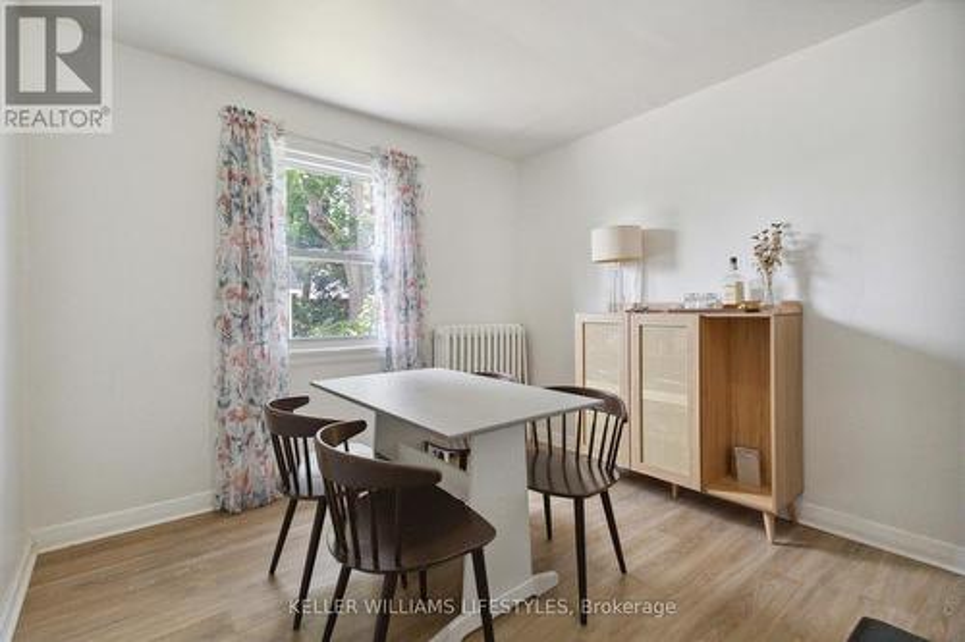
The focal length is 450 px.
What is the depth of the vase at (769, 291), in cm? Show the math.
Edge pixels: (768, 270), (769, 307)
Physical size ~ 20.8 cm
Size in the image = sqrt((769 - 768)**2 + (307 - 270)**2) = 37 px
Depth = focal length * physical size / size in the image = 450 * 20.8 / 37 = 253.0 cm
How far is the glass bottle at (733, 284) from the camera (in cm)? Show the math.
Edge pixels: (733, 256), (733, 306)
Physical size ~ 28.8 cm
Size in the image = 306 - 256 = 50 px
Depth = focal length * physical size / size in the image = 450 * 28.8 / 50 = 259.2 cm
